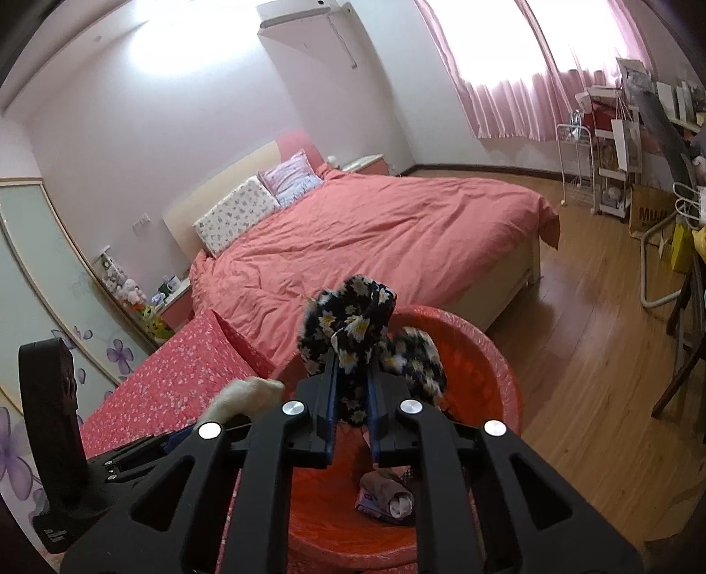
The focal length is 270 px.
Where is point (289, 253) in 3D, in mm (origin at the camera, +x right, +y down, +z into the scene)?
(-313, -168, 1293)

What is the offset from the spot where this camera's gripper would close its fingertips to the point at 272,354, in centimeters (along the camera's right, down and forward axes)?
(-22.0, 14.2, 56.9)

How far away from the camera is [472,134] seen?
80.29 inches

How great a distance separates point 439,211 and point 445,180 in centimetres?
34.0

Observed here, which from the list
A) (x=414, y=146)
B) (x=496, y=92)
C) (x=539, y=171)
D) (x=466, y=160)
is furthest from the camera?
(x=414, y=146)

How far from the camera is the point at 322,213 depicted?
5.083 feet

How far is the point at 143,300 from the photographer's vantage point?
1.790 metres

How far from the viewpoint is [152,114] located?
1.456 metres

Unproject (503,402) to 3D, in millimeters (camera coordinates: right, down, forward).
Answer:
(112, 85, 169)

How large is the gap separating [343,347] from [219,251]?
206.2cm

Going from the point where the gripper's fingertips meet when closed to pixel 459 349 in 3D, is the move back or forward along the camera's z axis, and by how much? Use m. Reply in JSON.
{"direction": "forward", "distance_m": 0.123}

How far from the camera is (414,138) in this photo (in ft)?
8.709

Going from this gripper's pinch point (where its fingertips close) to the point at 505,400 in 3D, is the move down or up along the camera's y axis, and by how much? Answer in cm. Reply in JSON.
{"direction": "down", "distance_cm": 4.8}

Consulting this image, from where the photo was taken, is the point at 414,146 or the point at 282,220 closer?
the point at 282,220

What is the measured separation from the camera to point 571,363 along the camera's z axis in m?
0.723

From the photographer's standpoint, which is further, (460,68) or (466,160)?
(466,160)

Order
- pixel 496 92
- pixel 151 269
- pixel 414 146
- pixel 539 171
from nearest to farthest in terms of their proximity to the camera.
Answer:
pixel 496 92
pixel 539 171
pixel 151 269
pixel 414 146

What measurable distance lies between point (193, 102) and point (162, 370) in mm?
2340

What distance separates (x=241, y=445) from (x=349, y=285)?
0.074 meters

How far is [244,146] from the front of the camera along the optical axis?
199.7 cm

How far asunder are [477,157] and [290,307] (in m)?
2.314

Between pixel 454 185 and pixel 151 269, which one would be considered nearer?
pixel 454 185

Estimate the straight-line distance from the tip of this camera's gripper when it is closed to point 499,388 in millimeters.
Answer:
129

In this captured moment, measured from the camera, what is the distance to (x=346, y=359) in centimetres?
9.5

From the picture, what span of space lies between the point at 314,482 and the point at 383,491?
0.102 metres

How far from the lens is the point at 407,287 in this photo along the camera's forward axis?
70.3cm

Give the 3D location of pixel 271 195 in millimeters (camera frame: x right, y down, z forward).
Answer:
(-660, -738, 2022)
